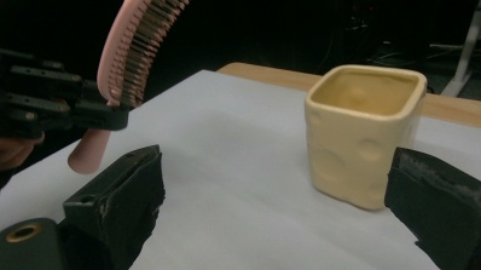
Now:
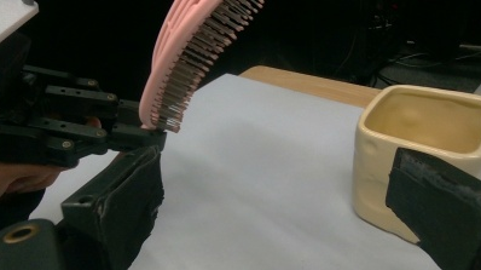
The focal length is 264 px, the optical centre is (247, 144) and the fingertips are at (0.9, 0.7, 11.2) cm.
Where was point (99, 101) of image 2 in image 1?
[64, 81]
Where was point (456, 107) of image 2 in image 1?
[392, 82]
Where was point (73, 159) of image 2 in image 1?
[37, 130]
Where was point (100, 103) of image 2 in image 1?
[65, 83]
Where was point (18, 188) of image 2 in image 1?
out of view
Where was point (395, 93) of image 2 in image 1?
[343, 73]
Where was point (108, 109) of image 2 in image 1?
[73, 90]
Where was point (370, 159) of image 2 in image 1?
[317, 129]
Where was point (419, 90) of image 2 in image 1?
[362, 68]
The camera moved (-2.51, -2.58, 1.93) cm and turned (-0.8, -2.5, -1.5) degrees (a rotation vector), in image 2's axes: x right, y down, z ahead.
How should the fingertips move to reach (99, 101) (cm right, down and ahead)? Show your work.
Match in image 1: (64, 81)
Lens distortion: small
With the camera's turn undone = (64, 81) rotated by (0.8, 2.5, 1.5) degrees = (82, 74)
Shift in y = 74 − 101 = -27 px
Pixels from centre = 74 − 144 = -70 px
Depth = (focal length × move down − pixels from centre × move ahead) / shift = (264 × (-2.58) − (-70) × 1.93) / (-27) = (-681.12 − (-135.1)) / (-27) = -546.02 / (-27) = 20.2 cm
Right of the camera = (x − centre x) × depth / focal length = (99 − 247) × 20.2 / 264 = -11.3 cm
Down from the camera = (y − centre y) × depth / focal length = (101 − 144) × 20.2 / 264 = -3.3 cm
Offset = (right, down, depth) − fingertips = (-11.3, -3.3, 20.2) − (0.9, 0.7, 11.2) = (-12.2, -4.0, 9.0) cm
Would closing now pinch that exact spot? no
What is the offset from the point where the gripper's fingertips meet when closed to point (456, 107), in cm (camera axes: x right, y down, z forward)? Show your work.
Match in image 1: (392, 82)
Lens distortion: small
With the camera's turn undone = (392, 82) rotated by (0.8, 2.5, 1.5) degrees = (410, 81)
Shift in x = 410 − 456 = -46 px
Pixels from centre = 410 − 247 = 163 px
Depth = (focal length × move right − pixels from centre × move ahead) / shift = (264 × (-2.51) − 163 × 1.93) / (-46) = (-662.64 − 314.59) / (-46) = -977.23 / (-46) = 21.2 cm
Right of the camera ≈ 17.0 cm
Down from the camera ≈ -3.1 cm
Offset = (right, down, depth) − fingertips = (17.0, -3.1, 21.2) − (0.9, 0.7, 11.2) = (16.1, -3.8, 10.0) cm
Would closing now pinch that exact spot? no
